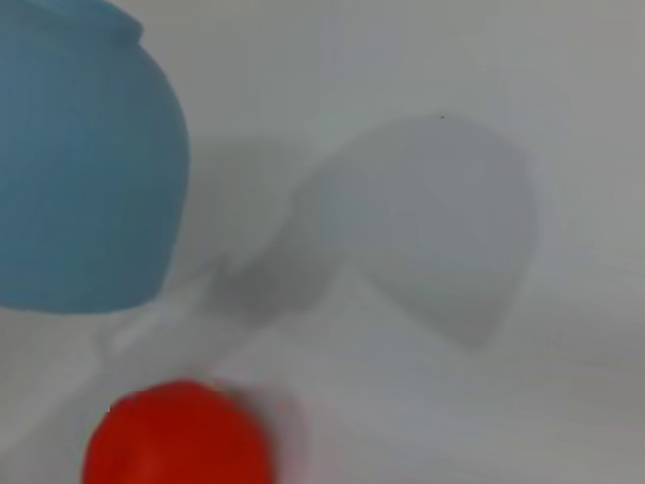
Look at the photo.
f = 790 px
- How far back from the lens is point (234, 429), in cm?
- I'd say 32.1 centimetres.
- What is the depth separation between point (261, 332) and point (236, 88), the farther of the two, in cm?
- Point (236, 88) sits 11.0 centimetres further back.
- Is point (531, 310) more in the foreground than point (247, 3)? Yes or no?
- Yes
